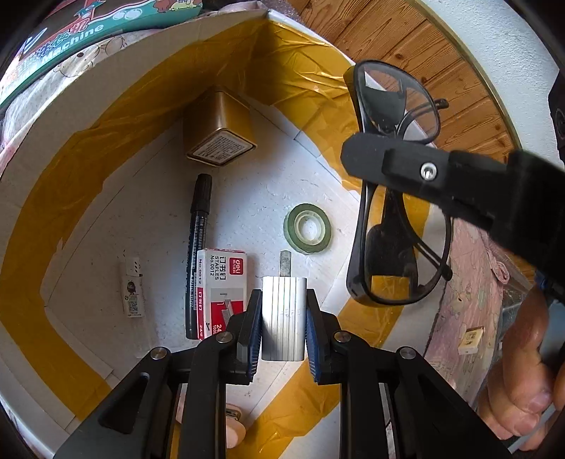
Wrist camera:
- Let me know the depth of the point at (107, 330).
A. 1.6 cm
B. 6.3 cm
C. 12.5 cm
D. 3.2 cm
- C.
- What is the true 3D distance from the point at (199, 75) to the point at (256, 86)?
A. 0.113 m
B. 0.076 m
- B.
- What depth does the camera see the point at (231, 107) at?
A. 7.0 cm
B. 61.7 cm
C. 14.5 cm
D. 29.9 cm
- C.
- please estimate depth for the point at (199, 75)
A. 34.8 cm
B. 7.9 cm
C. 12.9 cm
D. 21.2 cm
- C.
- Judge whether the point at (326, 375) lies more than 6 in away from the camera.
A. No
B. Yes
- A.
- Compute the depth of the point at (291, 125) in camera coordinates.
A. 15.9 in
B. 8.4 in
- B.
